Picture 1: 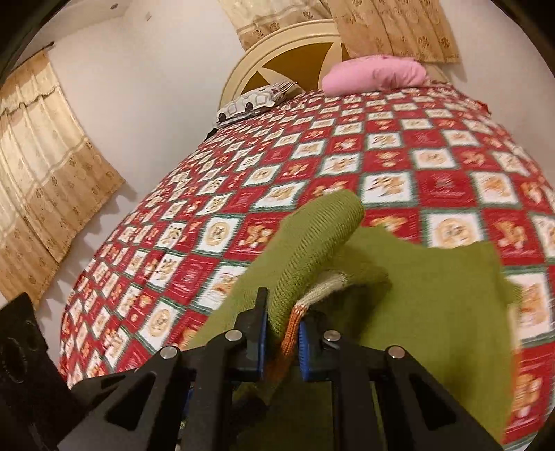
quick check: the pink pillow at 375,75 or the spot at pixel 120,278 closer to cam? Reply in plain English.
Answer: Measured from the camera, the closer of the pink pillow at 375,75 and the spot at pixel 120,278 is the spot at pixel 120,278.
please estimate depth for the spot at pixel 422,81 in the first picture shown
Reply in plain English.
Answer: Measured from the camera, the spot at pixel 422,81 in the first picture shown is 23.2 inches away.
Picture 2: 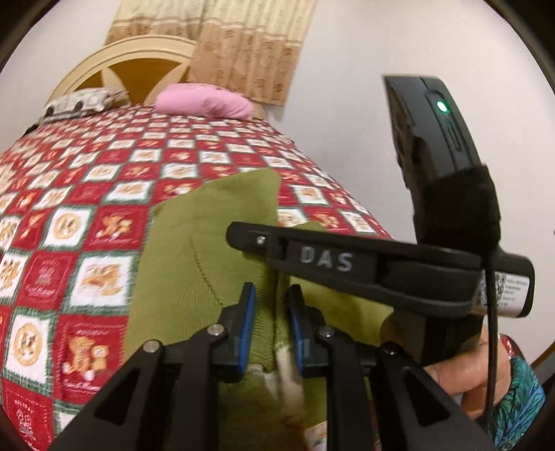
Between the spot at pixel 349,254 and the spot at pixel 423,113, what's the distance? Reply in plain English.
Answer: The actual distance between the spot at pixel 349,254 and the spot at pixel 423,113 is close to 2.6 inches.
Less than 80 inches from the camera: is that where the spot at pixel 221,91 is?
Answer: Yep.
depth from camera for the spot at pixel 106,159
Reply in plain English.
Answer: Judging by eye, the spot at pixel 106,159 is 15.1 inches from the camera.
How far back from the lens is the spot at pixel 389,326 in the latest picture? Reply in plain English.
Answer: The spot at pixel 389,326 in the latest picture is at a depth of 3.4 inches.
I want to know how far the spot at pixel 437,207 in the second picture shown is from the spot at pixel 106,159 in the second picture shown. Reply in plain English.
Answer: The vector from the spot at pixel 437,207 in the second picture shown to the spot at pixel 106,159 in the second picture shown has a length of 23.5 inches.
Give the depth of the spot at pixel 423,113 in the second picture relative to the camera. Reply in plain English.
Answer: The camera depth at the spot at pixel 423,113 in the second picture is 2.3 inches.
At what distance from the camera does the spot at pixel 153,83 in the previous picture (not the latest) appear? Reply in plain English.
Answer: Seen from the camera, the spot at pixel 153,83 in the previous picture (not the latest) lies at a depth of 56.3 inches.
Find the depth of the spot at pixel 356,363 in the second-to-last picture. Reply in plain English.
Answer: The image puts the spot at pixel 356,363 in the second-to-last picture at a depth of 2.5 inches.
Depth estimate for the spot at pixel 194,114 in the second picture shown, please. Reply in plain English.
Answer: Along the camera's viewing axis, the spot at pixel 194,114 in the second picture shown is 35.4 inches out.
